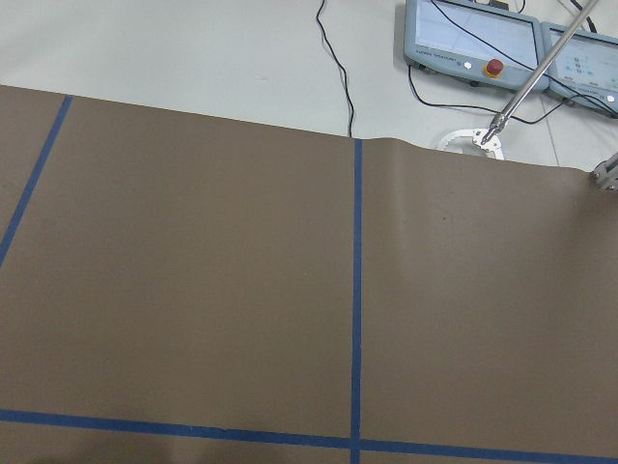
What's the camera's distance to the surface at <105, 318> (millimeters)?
477 mm
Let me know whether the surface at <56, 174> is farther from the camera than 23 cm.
yes
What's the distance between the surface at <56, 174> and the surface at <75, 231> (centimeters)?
8.5 cm
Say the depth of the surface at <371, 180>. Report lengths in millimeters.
613 mm
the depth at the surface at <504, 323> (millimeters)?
545 mm
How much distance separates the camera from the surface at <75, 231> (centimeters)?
51.6 cm
